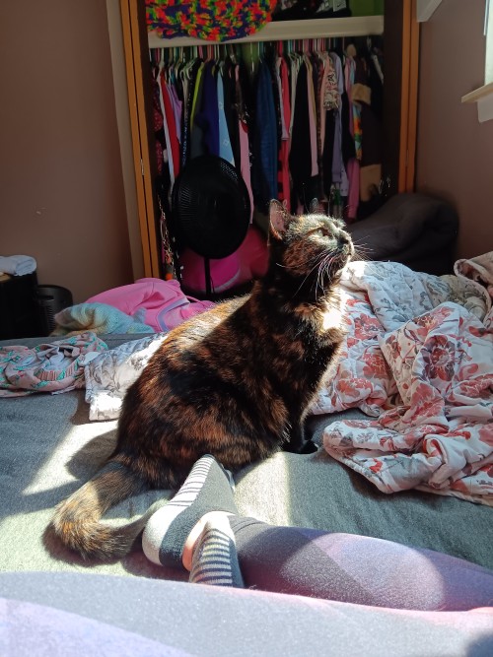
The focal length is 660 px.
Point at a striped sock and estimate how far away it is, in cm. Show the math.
Pixel: (187, 511)
Endpoints: (149, 558), (223, 468)
Span in the image = sqrt((223 - 149)^2 + (558 - 468)^2) = 117 px
Physical span ≈ 19.9 cm
Distance = focal length * physical span / span in the image = 660 * 19.9 / 117 = 112.3 cm
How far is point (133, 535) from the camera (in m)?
1.11
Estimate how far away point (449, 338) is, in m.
1.32
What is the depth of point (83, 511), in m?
1.14
